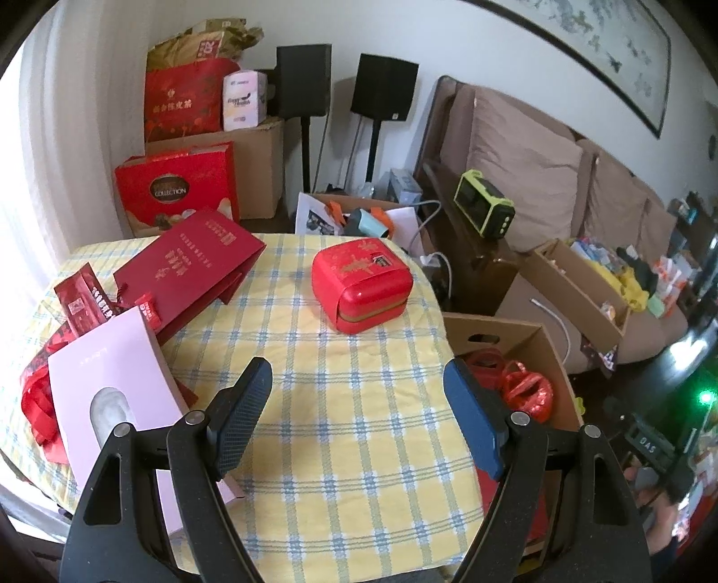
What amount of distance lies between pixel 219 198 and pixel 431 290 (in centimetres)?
52.2

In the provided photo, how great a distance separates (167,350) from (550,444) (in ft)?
0.96

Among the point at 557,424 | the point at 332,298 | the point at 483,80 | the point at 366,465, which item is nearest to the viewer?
the point at 366,465

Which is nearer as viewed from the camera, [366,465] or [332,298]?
[366,465]

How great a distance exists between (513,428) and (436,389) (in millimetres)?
178

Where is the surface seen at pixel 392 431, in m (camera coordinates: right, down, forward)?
(0.029, 0.114, 0.201)

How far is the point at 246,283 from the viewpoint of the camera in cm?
30.2

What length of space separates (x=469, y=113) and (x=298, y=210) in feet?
2.08

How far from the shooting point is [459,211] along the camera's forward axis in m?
0.57

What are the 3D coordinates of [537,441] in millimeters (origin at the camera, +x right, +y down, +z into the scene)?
(50, 42, 56)

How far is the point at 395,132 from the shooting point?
932 mm

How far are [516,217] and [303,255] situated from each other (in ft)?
2.34

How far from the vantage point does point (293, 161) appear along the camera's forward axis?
0.92 meters

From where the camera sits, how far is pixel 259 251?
0.920 ft

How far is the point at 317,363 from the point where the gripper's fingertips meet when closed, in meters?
0.12

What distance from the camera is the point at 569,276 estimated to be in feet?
2.35

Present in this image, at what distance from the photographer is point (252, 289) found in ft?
0.97

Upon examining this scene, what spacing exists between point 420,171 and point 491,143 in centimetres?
31.4

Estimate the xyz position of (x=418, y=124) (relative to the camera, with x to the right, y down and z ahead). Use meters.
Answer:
(0.239, -0.636, 0.911)

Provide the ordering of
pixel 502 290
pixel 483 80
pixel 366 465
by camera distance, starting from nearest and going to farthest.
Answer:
pixel 366 465, pixel 502 290, pixel 483 80

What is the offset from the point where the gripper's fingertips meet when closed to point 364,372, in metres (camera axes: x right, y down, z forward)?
(0.007, 0.039, 0.109)

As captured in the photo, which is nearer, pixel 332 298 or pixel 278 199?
pixel 332 298

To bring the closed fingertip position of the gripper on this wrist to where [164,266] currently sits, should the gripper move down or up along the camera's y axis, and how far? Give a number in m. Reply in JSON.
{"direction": "up", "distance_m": 0.062}

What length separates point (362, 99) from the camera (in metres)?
0.72

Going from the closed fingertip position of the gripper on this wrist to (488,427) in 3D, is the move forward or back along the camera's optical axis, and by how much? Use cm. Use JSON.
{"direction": "back", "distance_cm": 6.4}

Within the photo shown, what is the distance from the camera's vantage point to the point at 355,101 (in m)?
0.74

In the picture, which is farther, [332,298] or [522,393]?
[522,393]
